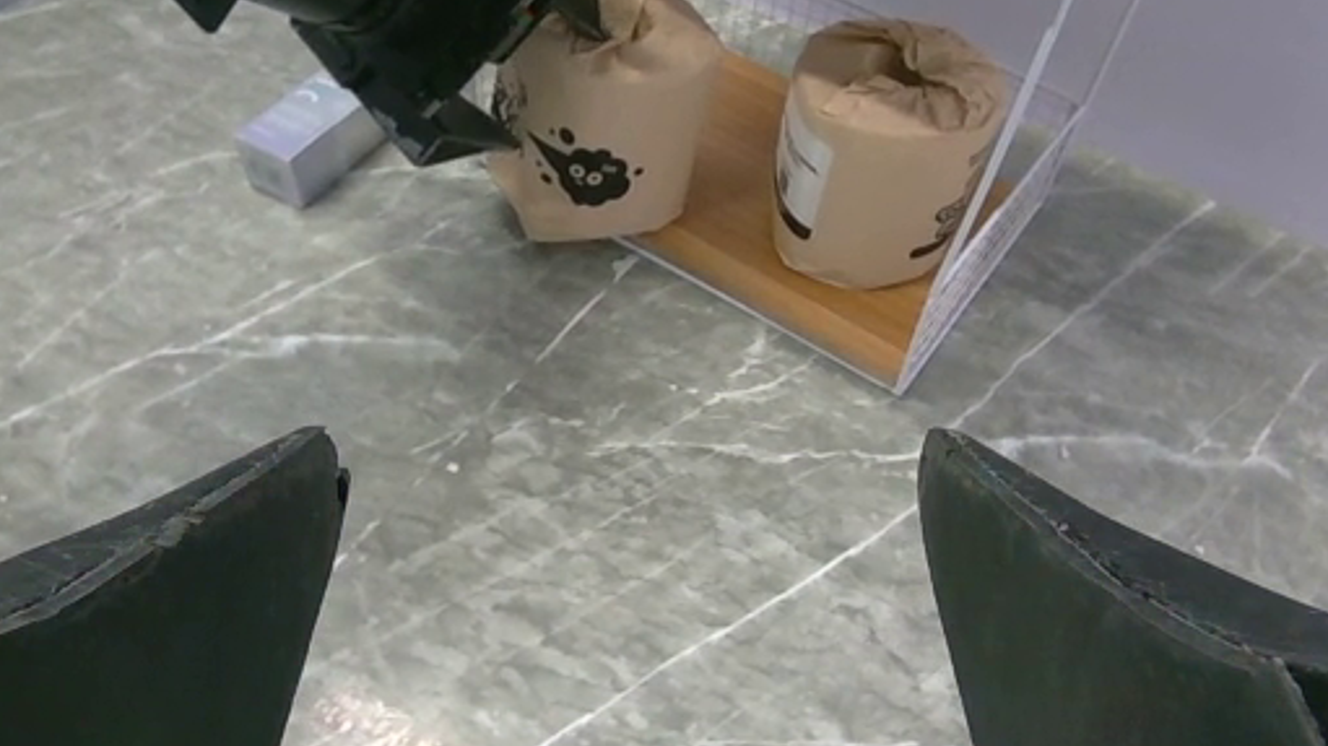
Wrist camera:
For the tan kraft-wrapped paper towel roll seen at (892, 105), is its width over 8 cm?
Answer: yes
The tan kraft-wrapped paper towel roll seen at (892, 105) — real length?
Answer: ~14.5 cm
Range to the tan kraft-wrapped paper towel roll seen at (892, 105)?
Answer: ~49.8 cm
